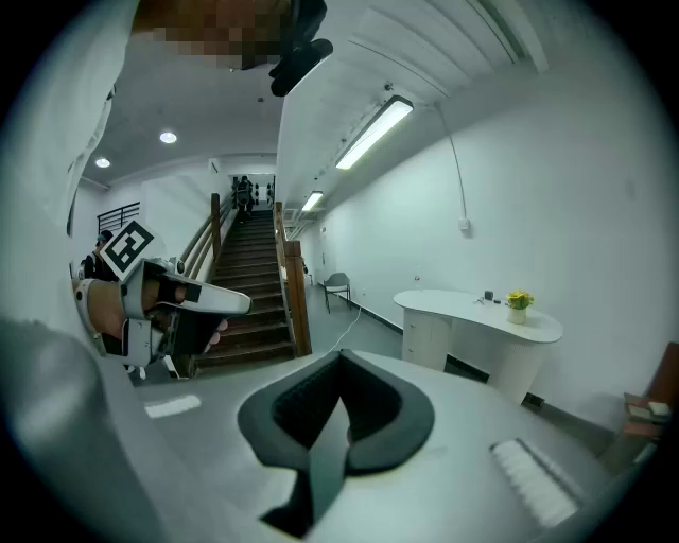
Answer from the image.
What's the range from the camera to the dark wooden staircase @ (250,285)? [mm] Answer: 2330
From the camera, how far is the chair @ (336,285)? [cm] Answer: 283.4
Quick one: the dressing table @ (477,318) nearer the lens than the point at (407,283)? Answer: yes
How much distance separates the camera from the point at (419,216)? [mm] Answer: 1507
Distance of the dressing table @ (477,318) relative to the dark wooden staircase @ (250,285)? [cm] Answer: 271.8
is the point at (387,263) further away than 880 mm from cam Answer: yes
